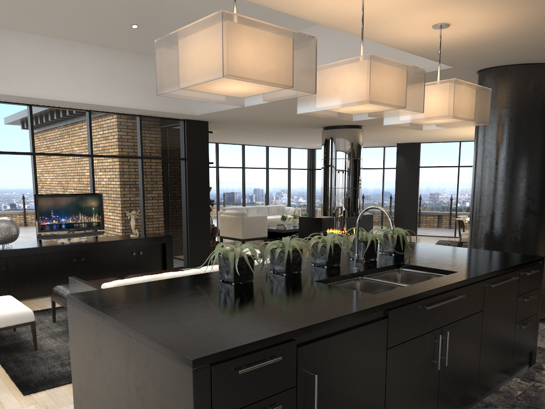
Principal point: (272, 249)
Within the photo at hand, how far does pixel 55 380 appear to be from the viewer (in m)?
3.85

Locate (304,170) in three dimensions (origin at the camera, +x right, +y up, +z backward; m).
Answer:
(1.10, 2.76, -16.36)

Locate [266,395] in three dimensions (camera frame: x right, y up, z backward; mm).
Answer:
(-23, -543, -1745)

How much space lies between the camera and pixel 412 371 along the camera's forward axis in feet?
7.99

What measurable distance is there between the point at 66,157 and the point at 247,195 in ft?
25.9

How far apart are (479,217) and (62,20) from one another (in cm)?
563

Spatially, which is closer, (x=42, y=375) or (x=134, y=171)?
(x=42, y=375)

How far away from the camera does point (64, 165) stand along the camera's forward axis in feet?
23.9

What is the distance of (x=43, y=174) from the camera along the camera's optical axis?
23.2 ft

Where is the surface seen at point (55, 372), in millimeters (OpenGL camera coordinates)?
(-1849, -1048, -4006)

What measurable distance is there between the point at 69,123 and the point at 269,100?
19.2 feet

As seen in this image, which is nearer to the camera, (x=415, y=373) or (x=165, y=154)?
(x=415, y=373)

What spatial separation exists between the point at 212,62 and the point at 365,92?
96 cm

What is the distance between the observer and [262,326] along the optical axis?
73.0 inches

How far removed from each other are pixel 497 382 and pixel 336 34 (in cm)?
431

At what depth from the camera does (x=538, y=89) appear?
4.48 meters

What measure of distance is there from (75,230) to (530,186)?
5.98 meters

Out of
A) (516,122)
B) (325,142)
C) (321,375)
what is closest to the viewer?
(321,375)

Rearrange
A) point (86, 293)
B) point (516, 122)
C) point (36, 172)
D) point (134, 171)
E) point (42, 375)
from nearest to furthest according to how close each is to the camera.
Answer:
point (86, 293) < point (42, 375) < point (516, 122) < point (36, 172) < point (134, 171)

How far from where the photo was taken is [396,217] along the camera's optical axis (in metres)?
14.2

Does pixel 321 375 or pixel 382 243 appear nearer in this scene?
pixel 321 375

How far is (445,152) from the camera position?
530 inches

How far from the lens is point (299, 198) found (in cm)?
1635
